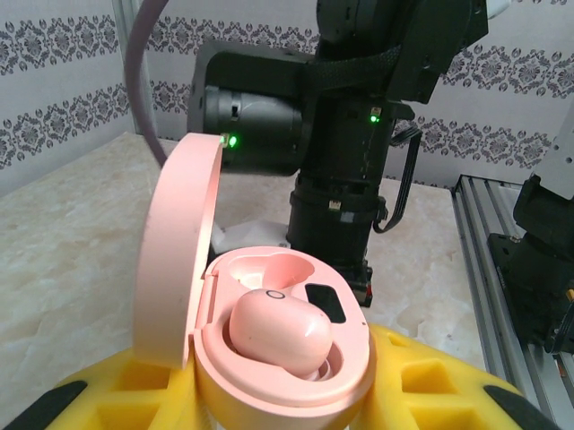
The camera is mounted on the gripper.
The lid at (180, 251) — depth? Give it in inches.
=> 2.6 in
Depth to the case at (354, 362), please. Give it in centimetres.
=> 7.4 cm
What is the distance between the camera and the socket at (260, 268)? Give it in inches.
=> 4.2 in
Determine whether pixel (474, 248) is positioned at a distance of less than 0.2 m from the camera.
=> No
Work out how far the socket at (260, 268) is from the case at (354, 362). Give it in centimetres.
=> 4.3 cm
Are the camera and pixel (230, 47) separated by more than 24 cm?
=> No
